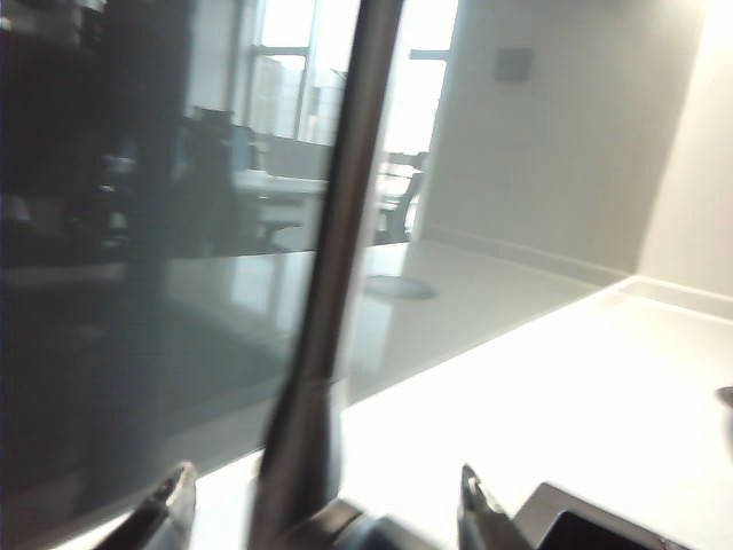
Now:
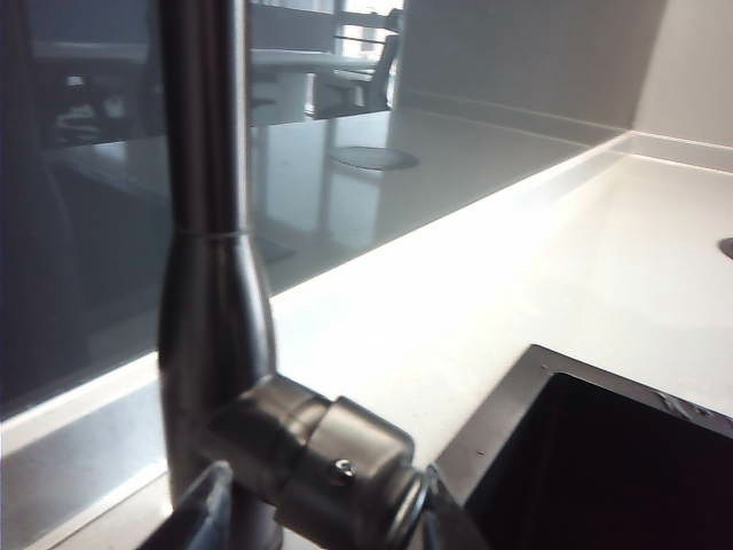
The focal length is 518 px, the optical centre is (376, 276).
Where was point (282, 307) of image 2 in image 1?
hidden
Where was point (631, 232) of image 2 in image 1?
[636, 374]
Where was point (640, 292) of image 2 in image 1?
[644, 437]
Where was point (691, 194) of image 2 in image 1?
[694, 339]
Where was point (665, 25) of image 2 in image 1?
[666, 185]
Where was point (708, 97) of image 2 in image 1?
[707, 251]
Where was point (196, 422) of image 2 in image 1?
[277, 532]
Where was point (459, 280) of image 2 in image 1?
[476, 411]
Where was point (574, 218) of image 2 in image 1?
[582, 356]
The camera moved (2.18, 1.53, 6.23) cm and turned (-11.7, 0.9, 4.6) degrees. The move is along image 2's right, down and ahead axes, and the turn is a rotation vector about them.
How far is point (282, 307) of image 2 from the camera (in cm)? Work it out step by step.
Same point in image 1: hidden, so can't triangulate
Estimated depth ≈ 32.3 cm
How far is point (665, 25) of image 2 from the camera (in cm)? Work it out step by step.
Same point in image 1: (666, 185)
Lens distortion: small
With the camera's turn undone = (666, 185) rotated by (11.7, -0.9, -4.6) degrees = (661, 47)
Shift in y = 47 - 25 = 22 px
Pixels from centre = 47 - 276 = -229 px
Depth = (focal length · move down - pixels from centre · move ahead) / shift = (518 · 1.53 - (-229) · 6.23) / 22 = (792.54 - (-1426.67)) / 22 = 2219.21 / 22 = 100.9 cm
